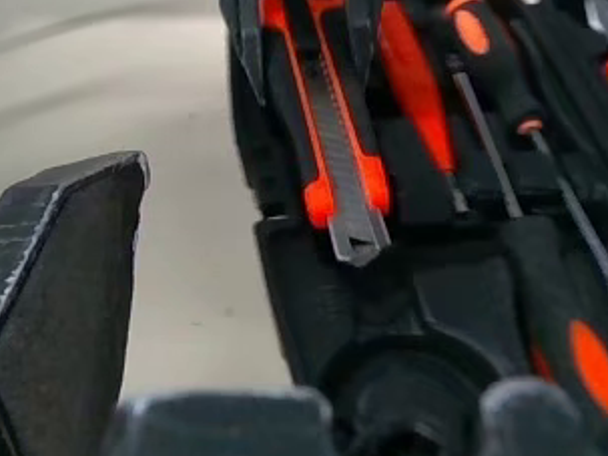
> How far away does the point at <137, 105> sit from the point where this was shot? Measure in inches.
12.6 inches.
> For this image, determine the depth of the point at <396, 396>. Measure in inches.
9.4 inches.
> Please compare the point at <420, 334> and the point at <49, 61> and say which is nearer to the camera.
The point at <420, 334>.
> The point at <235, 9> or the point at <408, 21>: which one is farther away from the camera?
The point at <408, 21>.
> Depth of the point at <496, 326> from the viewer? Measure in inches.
9.8 inches.
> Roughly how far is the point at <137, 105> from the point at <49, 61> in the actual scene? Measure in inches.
1.9 inches.
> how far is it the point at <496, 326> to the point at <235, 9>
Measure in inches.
5.7 inches.
